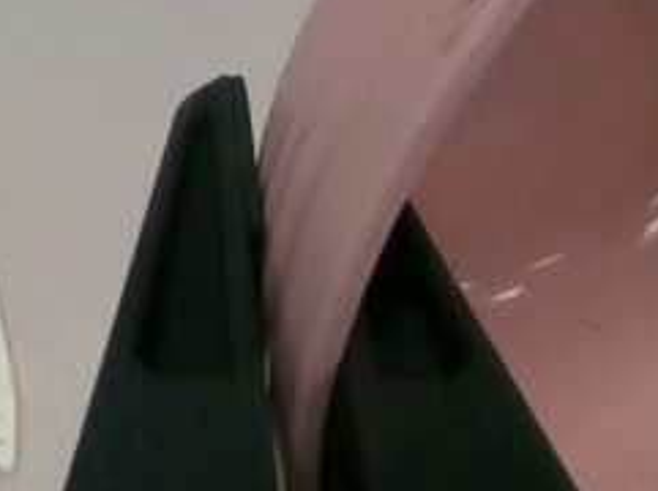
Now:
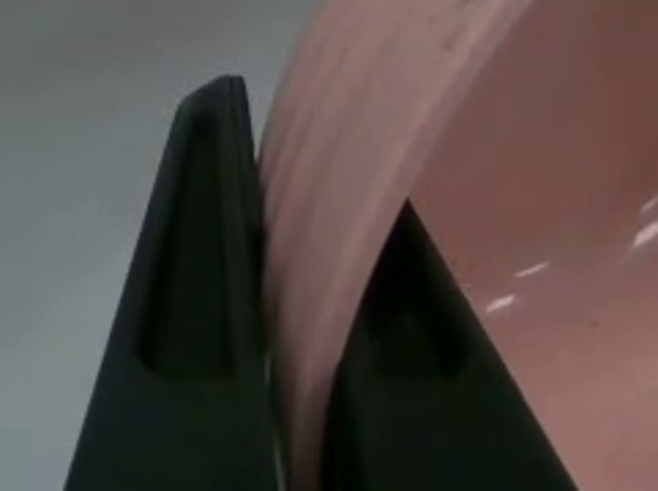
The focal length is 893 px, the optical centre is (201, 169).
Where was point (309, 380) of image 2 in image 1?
on the gripper
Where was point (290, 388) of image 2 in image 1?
on the gripper
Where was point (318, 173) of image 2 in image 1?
on the gripper
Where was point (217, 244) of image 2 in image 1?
on the gripper
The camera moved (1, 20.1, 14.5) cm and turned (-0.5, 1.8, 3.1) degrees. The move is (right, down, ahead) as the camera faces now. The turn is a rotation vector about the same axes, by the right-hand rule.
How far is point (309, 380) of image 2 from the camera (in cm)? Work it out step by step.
Same point in image 1: it moves with the camera, so can't triangulate
Estimated depth ≈ 8.1 cm
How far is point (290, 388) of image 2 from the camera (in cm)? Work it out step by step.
Same point in image 1: it moves with the camera, so can't triangulate
Estimated depth ≈ 8.3 cm
